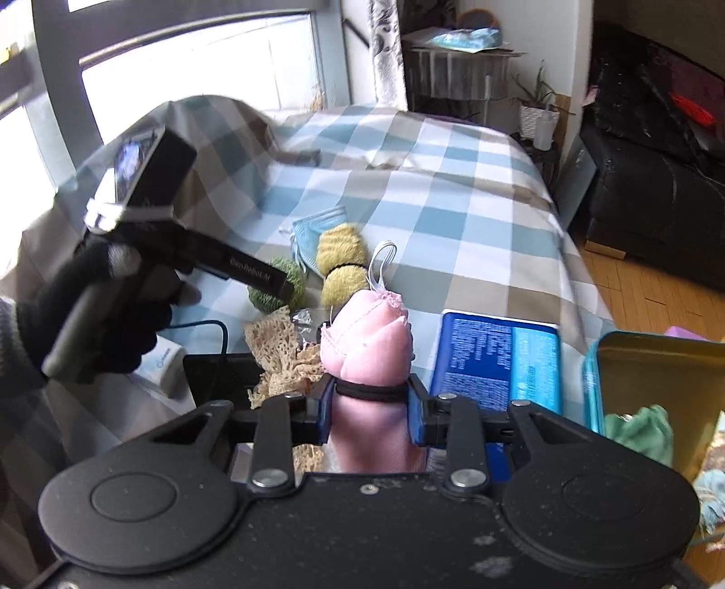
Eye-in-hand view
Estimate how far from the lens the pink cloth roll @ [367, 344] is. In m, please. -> 0.117 meters
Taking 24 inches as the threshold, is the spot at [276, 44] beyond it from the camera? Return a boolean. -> true
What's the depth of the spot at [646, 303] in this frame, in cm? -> 77.3 centimeters
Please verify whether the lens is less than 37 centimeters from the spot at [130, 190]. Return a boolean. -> true
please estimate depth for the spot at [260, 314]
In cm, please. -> 34.5 centimeters
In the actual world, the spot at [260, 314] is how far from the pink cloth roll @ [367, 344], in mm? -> 256 millimeters
